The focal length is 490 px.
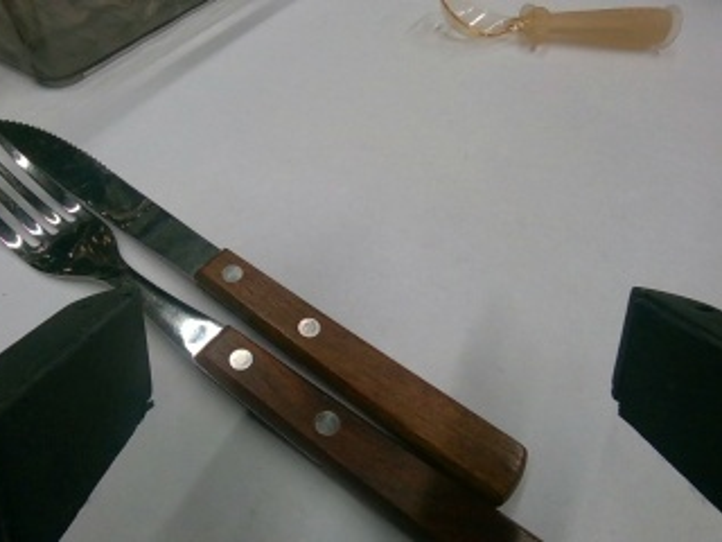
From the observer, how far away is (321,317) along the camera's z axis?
5.14 inches

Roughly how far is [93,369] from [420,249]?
0.113m

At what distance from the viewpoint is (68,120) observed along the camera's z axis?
17.6 cm

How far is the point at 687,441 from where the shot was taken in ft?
0.251

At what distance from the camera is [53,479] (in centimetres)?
6.1

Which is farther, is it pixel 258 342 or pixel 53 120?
pixel 53 120

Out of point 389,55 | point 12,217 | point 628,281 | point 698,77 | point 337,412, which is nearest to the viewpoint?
point 337,412

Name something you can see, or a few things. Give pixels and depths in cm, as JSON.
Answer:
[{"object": "wooden-handled fork", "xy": [181, 321], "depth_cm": 12.9}]

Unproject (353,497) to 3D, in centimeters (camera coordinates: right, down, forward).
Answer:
(-0.2, 5.3, 11.5)

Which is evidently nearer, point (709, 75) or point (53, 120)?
point (53, 120)

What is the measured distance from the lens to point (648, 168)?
8.07 inches

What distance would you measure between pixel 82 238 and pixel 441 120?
0.143 metres

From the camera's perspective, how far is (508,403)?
0.441ft

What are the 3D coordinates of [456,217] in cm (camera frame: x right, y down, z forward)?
(3.3, -1.9, 17.3)

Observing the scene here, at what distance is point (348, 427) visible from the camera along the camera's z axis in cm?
11.5

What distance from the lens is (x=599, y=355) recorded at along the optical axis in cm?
14.8

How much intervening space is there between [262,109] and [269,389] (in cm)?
12.2

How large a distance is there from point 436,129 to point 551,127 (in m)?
0.052
